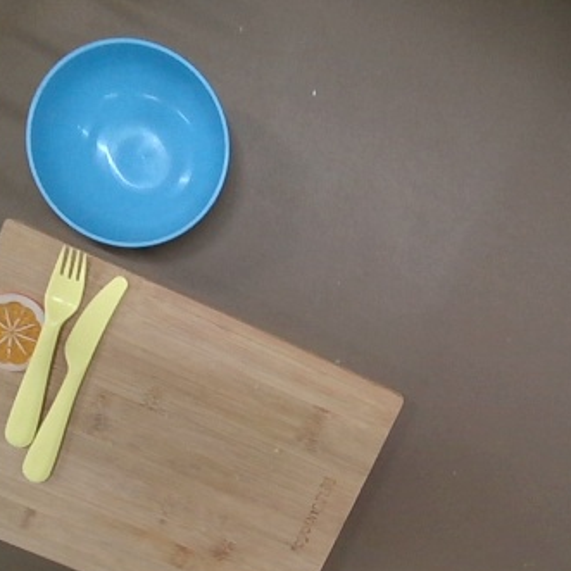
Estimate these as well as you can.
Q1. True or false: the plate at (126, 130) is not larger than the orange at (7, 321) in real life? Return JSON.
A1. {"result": "false"}

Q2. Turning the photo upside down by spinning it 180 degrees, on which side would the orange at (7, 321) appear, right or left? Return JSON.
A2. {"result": "right"}

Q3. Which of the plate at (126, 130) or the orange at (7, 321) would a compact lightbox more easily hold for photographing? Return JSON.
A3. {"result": "the orange"}

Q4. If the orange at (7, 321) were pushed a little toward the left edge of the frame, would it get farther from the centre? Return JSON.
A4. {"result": "yes"}

